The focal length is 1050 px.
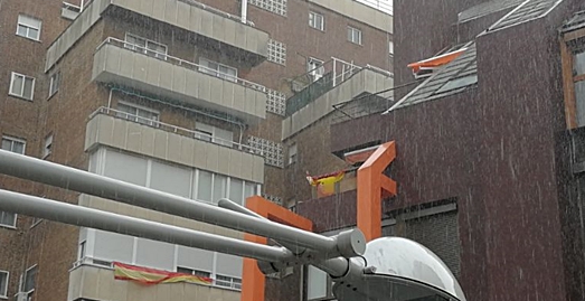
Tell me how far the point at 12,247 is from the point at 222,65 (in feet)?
29.4

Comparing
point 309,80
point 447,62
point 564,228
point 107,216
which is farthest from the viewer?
point 309,80

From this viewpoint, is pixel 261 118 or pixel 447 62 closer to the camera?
pixel 447 62

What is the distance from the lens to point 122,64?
31741mm

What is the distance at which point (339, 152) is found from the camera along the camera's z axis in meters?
22.0

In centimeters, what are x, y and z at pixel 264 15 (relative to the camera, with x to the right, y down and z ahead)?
(-111, -546, 4278)

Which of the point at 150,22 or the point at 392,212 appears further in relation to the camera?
the point at 150,22

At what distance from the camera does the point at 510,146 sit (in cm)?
1753

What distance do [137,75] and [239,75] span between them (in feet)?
17.8

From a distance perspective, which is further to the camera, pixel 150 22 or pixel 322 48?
pixel 322 48

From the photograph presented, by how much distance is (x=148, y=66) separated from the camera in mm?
32248

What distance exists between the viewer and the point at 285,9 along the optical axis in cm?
4359

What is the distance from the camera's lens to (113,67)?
31.6 m

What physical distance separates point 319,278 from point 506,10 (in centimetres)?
881

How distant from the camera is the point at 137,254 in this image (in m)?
29.5

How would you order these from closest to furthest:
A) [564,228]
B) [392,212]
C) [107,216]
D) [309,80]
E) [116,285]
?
[107,216] → [564,228] → [392,212] → [116,285] → [309,80]

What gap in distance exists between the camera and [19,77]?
36.0 metres

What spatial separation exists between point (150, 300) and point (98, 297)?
146cm

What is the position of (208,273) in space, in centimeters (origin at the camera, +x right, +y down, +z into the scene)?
(-241, 357, 3084)

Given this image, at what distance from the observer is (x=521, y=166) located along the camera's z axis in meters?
17.2

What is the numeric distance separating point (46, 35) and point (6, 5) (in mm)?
1636

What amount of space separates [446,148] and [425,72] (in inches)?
226

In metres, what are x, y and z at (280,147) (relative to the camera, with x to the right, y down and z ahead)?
(-0.44, -0.12, 39.08)
